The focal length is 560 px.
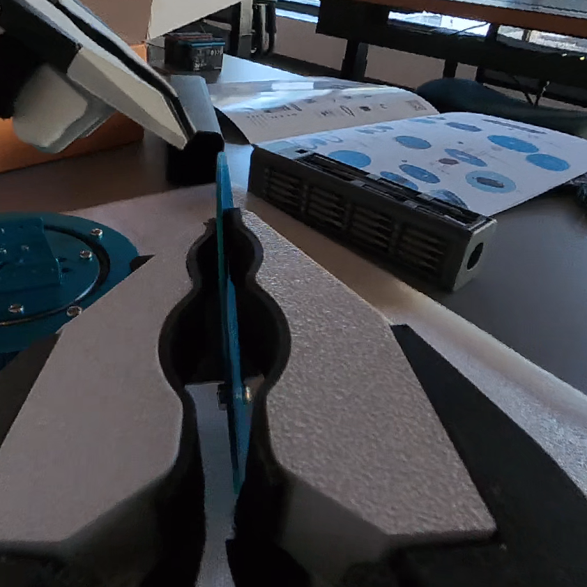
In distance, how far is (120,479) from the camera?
0.229ft

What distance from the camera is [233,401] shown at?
135 millimetres

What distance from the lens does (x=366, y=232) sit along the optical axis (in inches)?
14.49

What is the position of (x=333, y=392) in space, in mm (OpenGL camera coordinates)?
(5, -15, -85)

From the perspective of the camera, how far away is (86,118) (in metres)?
0.257

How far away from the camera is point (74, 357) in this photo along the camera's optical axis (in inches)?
3.44

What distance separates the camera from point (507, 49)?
136.2 centimetres

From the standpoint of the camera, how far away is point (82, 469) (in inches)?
2.77

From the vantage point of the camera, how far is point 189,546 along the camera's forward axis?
0.181 metres

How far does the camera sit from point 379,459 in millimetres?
76
